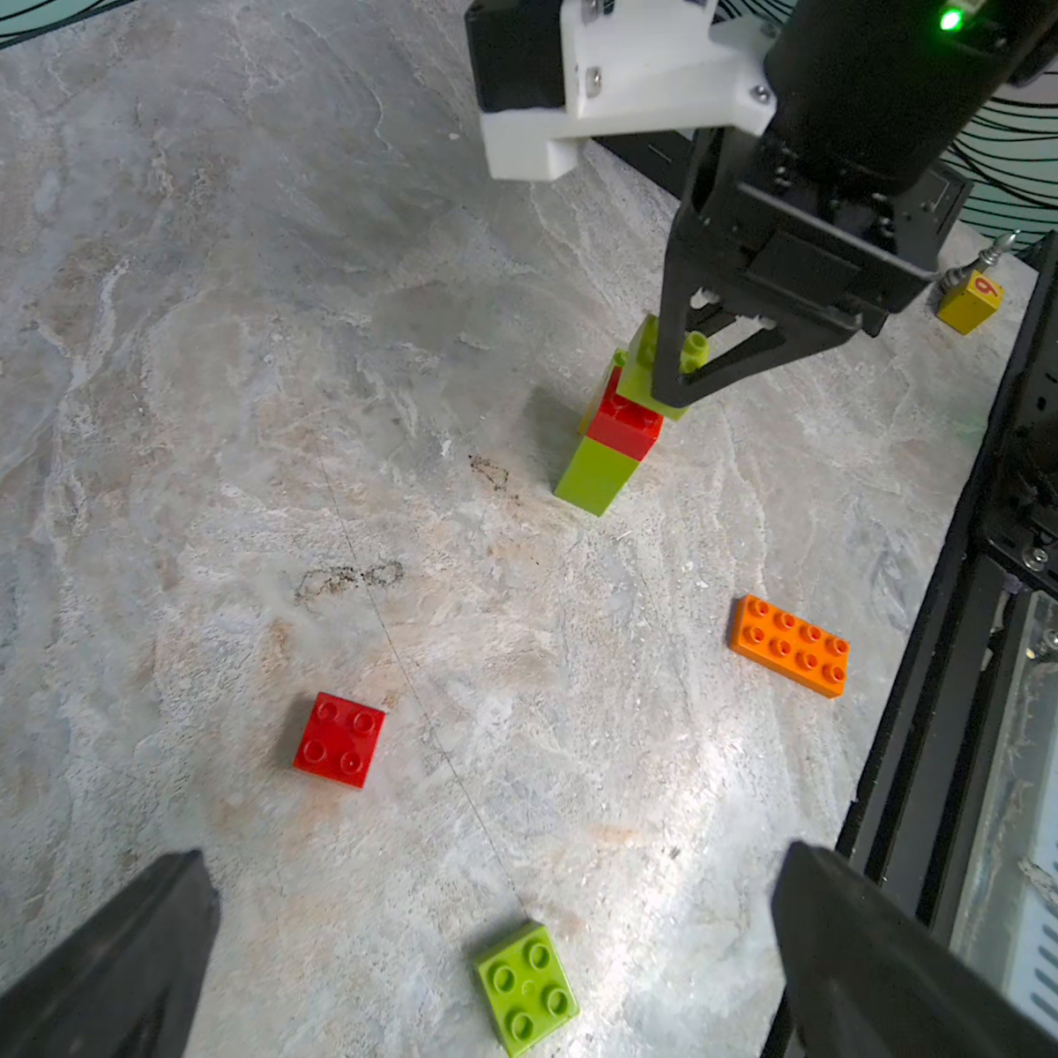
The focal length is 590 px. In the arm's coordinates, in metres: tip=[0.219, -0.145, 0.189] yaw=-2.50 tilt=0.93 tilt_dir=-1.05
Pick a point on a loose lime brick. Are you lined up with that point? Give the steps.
Loose lime brick: pixel (525, 988)
Where the gripper would land if lowered straight down: (422, 857)
Gap right in the image ≈ 0.044 m
Gap up in the image ≈ -0.046 m
Image right, in the arm's axes = (cos(yaw), sin(yaw)) = (cos(-2.50), sin(-2.50)) = (-0.801, -0.598)
Image up, in the arm's axes = (-sin(yaw), cos(yaw)) = (0.598, -0.801)
Move = gap right × image right + gap up × image up = 0.044 × (-0.801, -0.598) + (-0.046) × (0.598, -0.801) = (-0.063, 0.011) m
Goal = tip + move = (0.219, -0.145) + (-0.063, 0.011) = (0.156, -0.134) m
Length of the move = √((-0.063)² + 0.011²) = 0.064 m
Lined up (within 0.02 m)? 0.064 ≥ 0.02, so no
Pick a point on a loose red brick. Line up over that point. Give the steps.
Loose red brick: pixel (339, 739)
Where the gripper would land if lowered straight down: (422, 857)
Gap right in the image ≈ -0.038 m
Gap up in the image ≈ 0.044 m
Image right, in the arm's axes = (cos(yaw), sin(yaw)) = (cos(-2.50), sin(-2.50)) = (-0.801, -0.598)
Image up, in the arm's axes = (-sin(yaw), cos(yaw)) = (0.598, -0.801)
Move = gap right × image right + gap up × image up = -0.038 × (-0.801, -0.598) + 0.044 × (0.598, -0.801) = (0.057, -0.013) m
Goal = tip + move = (0.219, -0.145) + (0.057, -0.013) = (0.276, -0.158) m
Length of the move = √(0.057² + (-0.013)²) = 0.058 m
Already lined up (within 0.02 m)? 0.058 ≥ 0.02, so no
